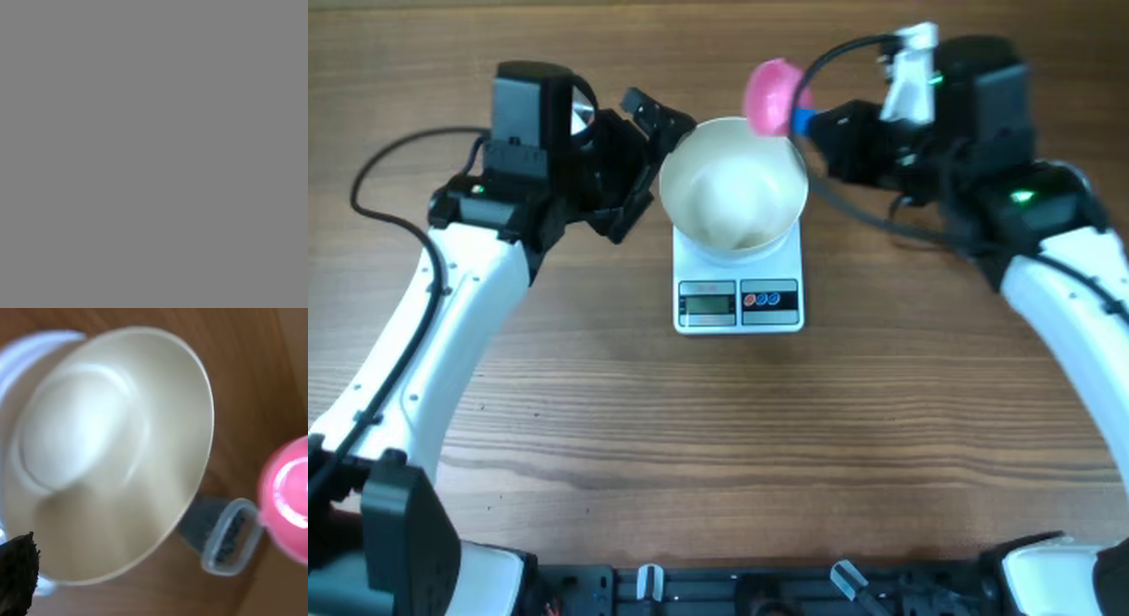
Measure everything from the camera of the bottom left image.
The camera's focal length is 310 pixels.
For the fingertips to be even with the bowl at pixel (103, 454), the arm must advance 0.159 meters.
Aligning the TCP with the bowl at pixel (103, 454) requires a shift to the left.
